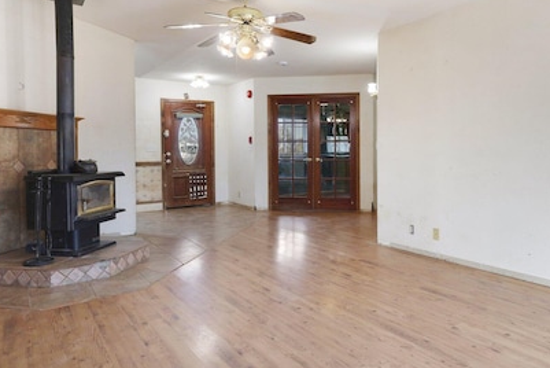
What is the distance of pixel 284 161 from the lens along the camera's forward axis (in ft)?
25.1

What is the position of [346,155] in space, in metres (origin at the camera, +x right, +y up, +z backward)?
(1.37, 0.54, -7.33)

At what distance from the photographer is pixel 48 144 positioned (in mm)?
4335

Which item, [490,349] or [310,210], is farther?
[310,210]

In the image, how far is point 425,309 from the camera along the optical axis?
2.80 m

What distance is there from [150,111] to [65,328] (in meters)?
5.62

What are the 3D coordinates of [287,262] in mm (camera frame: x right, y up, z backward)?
(146, -791, -4091)

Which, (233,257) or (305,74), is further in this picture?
(305,74)

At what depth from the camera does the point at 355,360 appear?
2171 mm

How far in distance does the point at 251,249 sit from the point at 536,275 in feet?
9.49

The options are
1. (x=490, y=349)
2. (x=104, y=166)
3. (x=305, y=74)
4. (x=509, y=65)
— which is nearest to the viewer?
(x=490, y=349)

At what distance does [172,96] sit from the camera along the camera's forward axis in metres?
7.91

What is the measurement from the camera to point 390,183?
450 cm

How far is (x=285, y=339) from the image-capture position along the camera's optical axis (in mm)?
2442

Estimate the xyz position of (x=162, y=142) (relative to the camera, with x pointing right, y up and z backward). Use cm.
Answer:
(-212, 83, -783)

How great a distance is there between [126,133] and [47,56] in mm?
1263

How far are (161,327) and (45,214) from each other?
1677 mm

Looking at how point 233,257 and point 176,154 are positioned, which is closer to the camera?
point 233,257

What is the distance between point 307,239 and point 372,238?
837 millimetres

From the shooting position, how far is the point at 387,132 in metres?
4.49

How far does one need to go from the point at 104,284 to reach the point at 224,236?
6.62 ft

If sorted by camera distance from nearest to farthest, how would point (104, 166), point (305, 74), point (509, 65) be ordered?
point (509, 65) < point (104, 166) < point (305, 74)

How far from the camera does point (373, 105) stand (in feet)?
23.6
